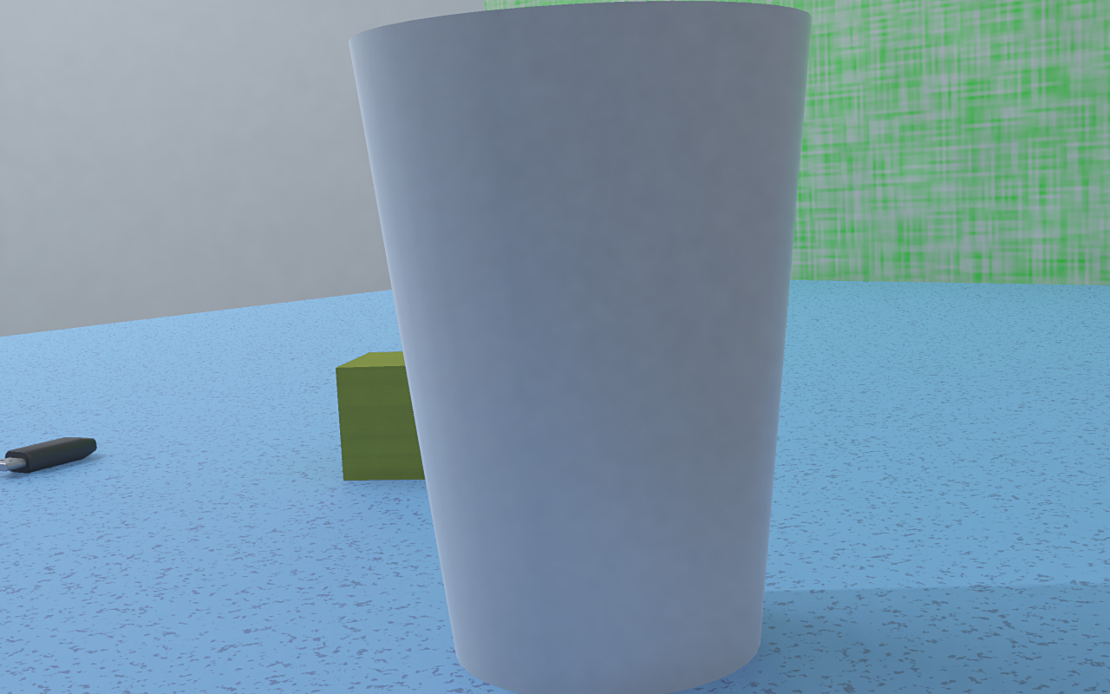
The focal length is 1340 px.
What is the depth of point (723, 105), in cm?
19.0
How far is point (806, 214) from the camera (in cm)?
95.0
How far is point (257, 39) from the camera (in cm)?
282.8
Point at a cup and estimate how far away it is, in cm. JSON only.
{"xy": [593, 322], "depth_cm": 19.2}
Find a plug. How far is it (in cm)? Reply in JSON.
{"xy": [48, 455], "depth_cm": 40.6}
